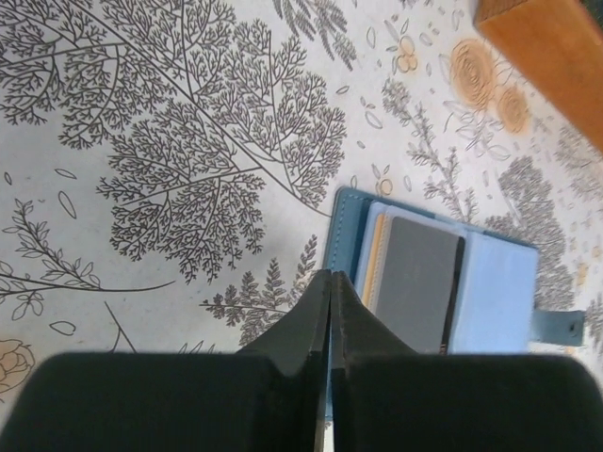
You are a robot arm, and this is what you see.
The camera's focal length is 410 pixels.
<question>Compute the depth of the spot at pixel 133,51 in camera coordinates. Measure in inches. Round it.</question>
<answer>6 inches.</answer>
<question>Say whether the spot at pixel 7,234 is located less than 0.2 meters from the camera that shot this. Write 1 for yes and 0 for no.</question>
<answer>1</answer>
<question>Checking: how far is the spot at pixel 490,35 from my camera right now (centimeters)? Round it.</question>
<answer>22 centimeters.</answer>
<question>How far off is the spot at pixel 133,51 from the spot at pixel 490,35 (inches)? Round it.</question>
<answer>7 inches.</answer>
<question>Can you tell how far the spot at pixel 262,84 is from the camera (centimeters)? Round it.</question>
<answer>16 centimeters.</answer>
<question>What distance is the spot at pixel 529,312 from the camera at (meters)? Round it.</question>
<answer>0.24 meters.</answer>
